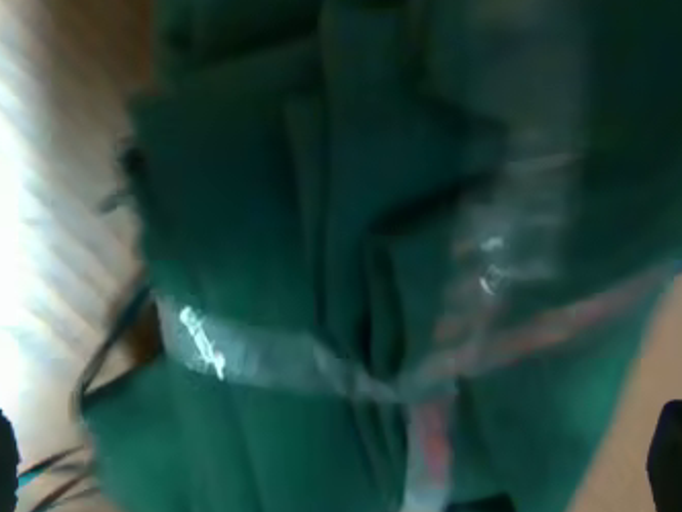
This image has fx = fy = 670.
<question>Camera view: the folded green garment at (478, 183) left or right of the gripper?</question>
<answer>Right</answer>
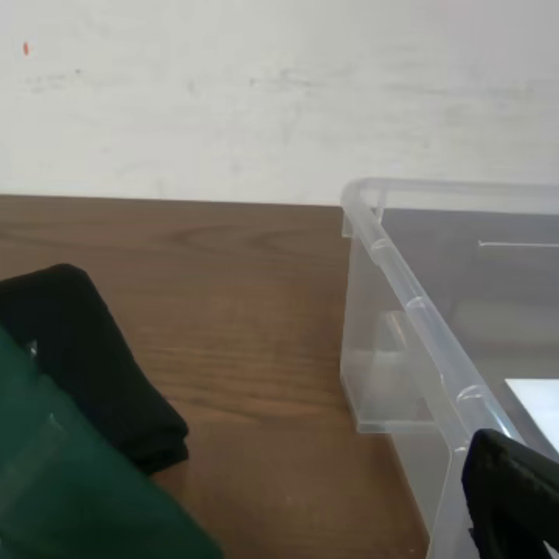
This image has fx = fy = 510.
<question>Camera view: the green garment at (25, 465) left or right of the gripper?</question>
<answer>Left</answer>
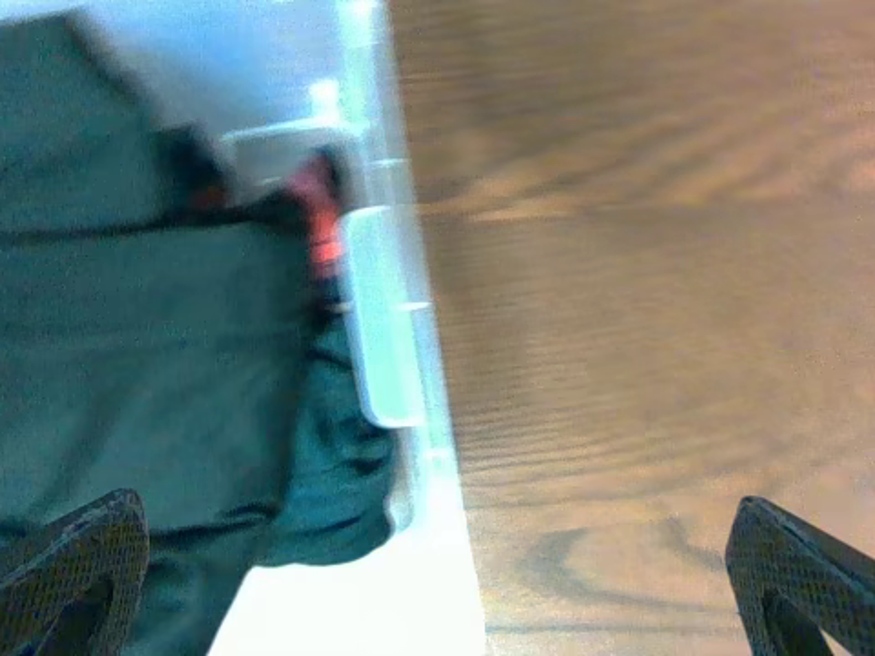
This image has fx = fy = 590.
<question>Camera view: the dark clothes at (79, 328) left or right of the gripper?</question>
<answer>Left</answer>
